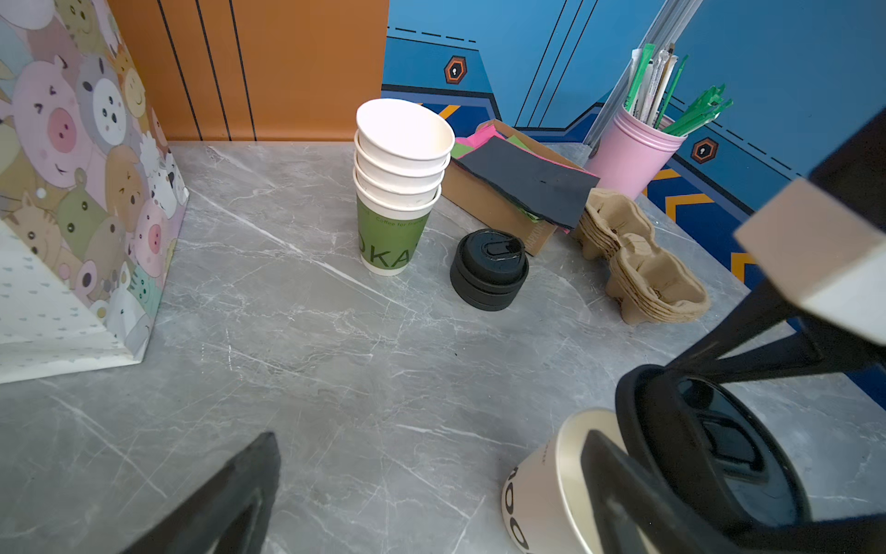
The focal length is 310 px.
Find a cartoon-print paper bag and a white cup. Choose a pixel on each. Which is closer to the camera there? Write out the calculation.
Cartoon-print paper bag: at (93, 193), depth ≈ 20.7 cm
White cup: at (407, 137), depth ≈ 28.8 cm
Depths: 20.7 < 28.8
Answer: cartoon-print paper bag
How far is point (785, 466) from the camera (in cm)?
14.5
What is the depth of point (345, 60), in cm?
47.7
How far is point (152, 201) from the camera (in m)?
0.30
